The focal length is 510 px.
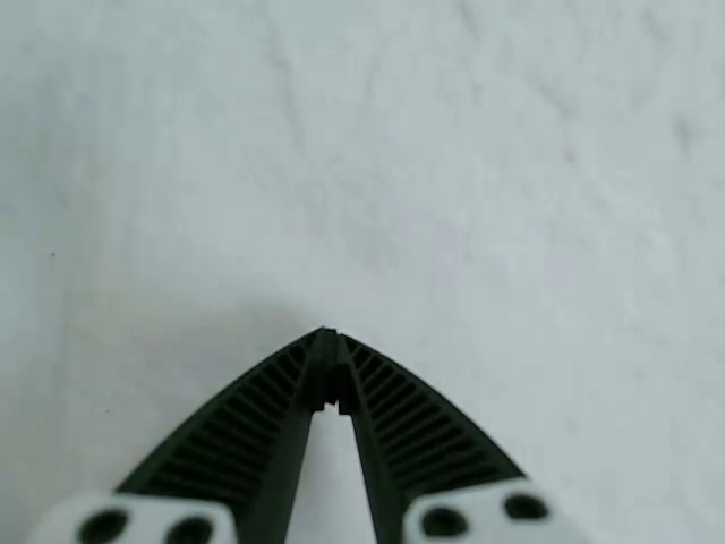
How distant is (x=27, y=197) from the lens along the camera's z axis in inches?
6.09

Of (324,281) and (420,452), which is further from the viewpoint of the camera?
(324,281)

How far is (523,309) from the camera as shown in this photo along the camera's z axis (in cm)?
14.3

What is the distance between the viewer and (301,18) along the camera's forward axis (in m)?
0.159

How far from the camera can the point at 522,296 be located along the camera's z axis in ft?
0.471

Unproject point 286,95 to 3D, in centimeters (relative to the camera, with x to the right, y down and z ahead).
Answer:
(-2.3, -5.4, 15.6)

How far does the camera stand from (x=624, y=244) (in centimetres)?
14.4

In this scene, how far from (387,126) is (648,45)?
0.266ft

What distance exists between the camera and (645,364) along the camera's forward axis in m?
0.139

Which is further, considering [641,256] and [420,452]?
[641,256]

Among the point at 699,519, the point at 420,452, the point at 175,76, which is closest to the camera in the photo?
the point at 420,452

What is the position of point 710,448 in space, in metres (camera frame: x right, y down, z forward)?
(0.092, 0.047, 0.135)

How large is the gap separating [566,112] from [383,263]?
0.229 ft

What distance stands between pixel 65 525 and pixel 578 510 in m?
0.120

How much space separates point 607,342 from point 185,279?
0.395ft

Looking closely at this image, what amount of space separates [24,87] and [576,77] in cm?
16.9

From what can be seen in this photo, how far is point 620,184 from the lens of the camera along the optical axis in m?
0.147

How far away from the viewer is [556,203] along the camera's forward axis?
14.7 cm

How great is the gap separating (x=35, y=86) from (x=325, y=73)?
0.091 meters

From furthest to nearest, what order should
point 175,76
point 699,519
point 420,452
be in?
point 175,76 → point 699,519 → point 420,452

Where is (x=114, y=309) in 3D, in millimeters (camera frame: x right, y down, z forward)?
(-72, 11, 149)

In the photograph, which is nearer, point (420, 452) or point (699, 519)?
point (420, 452)

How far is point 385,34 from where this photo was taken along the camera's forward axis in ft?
0.515
